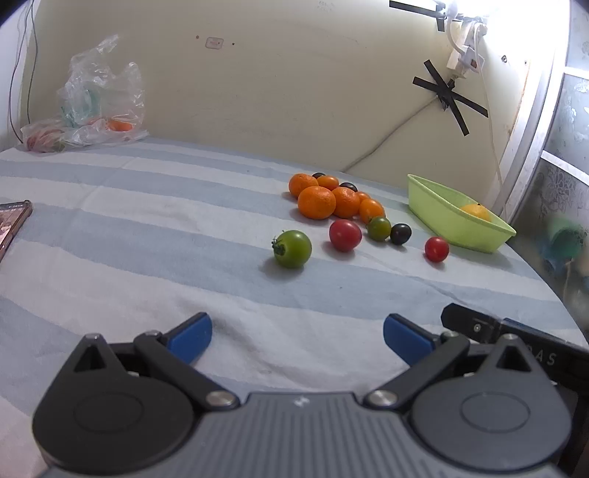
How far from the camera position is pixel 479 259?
0.343 m

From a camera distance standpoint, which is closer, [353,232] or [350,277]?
[350,277]

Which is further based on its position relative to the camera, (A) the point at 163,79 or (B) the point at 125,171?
(A) the point at 163,79

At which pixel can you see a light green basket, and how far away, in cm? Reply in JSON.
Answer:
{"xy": [442, 217], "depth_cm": 34.8}

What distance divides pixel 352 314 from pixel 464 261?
227 mm

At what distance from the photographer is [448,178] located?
60.2 cm

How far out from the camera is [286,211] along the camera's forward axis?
29.8cm

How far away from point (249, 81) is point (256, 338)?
19.48 inches

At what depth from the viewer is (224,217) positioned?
25.4cm

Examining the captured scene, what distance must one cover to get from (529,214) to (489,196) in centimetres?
13.4

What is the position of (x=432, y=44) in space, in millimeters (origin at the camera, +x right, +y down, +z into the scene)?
(284, -453, 415)

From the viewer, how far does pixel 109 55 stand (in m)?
0.344

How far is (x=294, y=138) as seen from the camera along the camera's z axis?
0.529 meters

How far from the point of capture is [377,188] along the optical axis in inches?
20.45

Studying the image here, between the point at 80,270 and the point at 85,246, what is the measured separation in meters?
0.029

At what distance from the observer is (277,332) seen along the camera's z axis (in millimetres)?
160

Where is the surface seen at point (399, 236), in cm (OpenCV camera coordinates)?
(10.8, -1.8, 29.1)

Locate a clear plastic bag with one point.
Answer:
(96,107)

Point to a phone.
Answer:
(11, 224)

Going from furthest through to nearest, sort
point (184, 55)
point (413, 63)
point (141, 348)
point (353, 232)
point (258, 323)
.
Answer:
1. point (413, 63)
2. point (184, 55)
3. point (353, 232)
4. point (258, 323)
5. point (141, 348)
